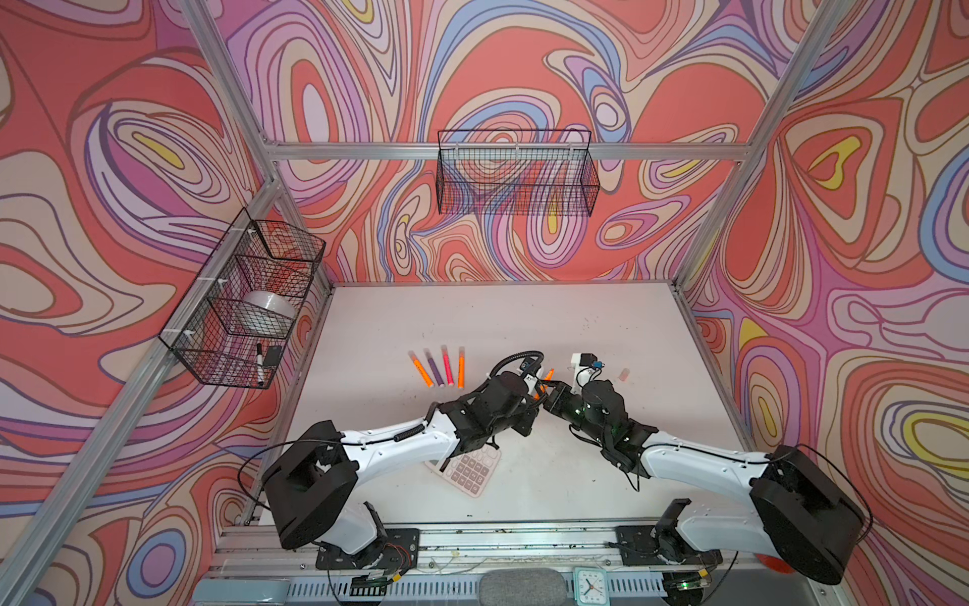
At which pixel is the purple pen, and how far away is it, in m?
(427, 353), 1.055 m
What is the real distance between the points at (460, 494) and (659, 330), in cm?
74.8
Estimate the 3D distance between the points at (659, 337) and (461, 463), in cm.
68.8
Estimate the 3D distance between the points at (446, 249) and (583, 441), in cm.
72.3
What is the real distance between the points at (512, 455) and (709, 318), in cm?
74.9
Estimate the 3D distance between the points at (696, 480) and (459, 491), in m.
0.48
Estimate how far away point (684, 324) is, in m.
1.14
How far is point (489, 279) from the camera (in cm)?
128.0
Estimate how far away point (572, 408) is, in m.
0.73
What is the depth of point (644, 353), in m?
1.07
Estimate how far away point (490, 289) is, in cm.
127.2
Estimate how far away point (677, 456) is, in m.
0.56
